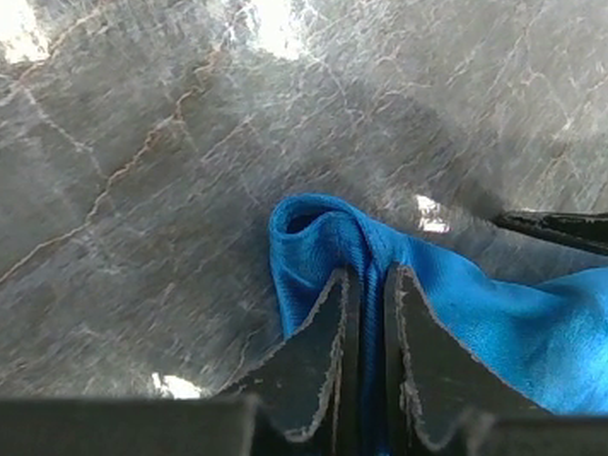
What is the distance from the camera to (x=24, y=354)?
0.119 meters

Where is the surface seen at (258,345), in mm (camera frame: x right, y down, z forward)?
(-10, 27, 156)

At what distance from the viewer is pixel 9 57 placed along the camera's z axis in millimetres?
101

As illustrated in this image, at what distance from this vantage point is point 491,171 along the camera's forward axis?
20.0 cm

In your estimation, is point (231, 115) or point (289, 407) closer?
point (289, 407)

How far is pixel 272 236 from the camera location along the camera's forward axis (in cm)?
14.3

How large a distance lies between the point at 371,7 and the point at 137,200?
66mm

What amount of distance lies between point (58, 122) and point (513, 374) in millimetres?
129

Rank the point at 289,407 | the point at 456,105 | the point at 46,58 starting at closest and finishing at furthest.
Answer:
the point at 289,407
the point at 46,58
the point at 456,105

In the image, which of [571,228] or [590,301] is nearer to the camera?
[571,228]

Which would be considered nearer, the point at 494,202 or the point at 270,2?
the point at 270,2

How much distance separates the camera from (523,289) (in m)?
0.192

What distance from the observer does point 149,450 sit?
0.113ft

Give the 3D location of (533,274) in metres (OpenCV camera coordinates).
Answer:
(0.085, 0.017, 0.241)

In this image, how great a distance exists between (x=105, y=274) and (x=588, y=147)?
187 mm

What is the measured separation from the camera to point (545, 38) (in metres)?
0.197

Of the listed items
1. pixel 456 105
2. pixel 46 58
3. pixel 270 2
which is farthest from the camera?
pixel 456 105

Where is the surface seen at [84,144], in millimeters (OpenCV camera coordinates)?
(-35, -14, 113)

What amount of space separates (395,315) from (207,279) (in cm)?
4.4

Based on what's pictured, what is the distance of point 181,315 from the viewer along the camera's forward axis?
5.45 inches

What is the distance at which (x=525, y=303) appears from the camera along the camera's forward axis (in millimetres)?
186
